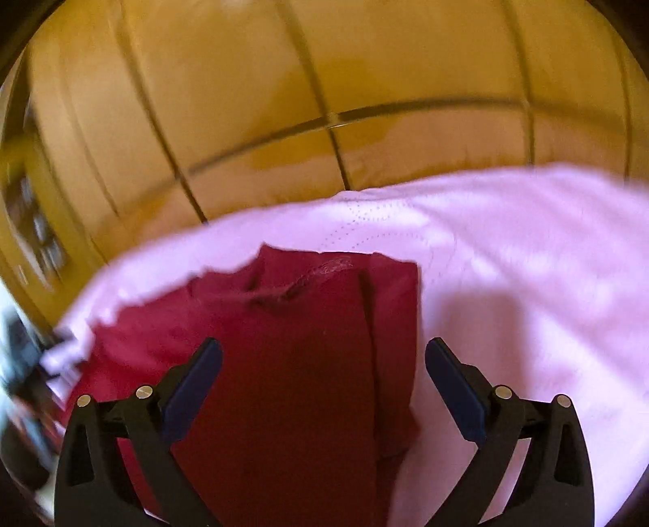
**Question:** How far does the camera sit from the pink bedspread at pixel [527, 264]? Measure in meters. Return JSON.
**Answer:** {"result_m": 0.186}

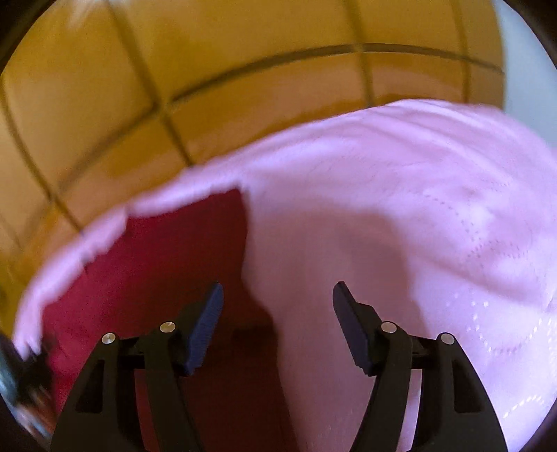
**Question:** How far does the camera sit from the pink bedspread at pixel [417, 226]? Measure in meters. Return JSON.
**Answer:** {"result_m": 0.153}

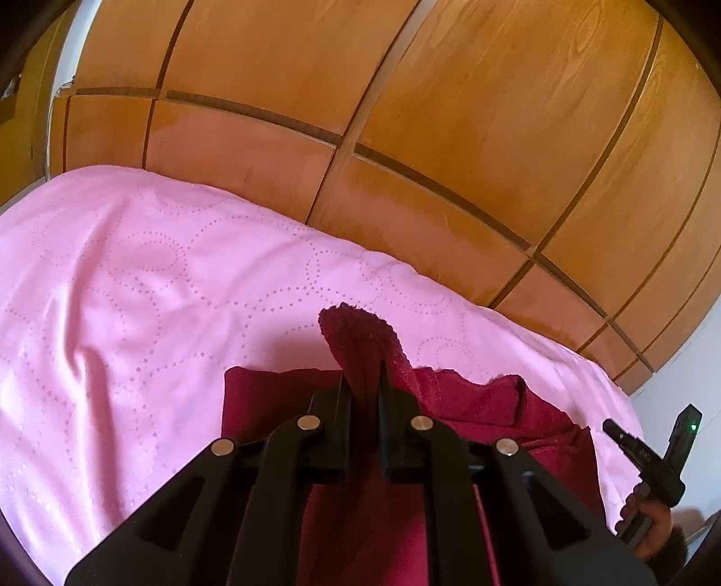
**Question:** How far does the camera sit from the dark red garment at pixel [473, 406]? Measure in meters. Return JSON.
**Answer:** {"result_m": 0.258}

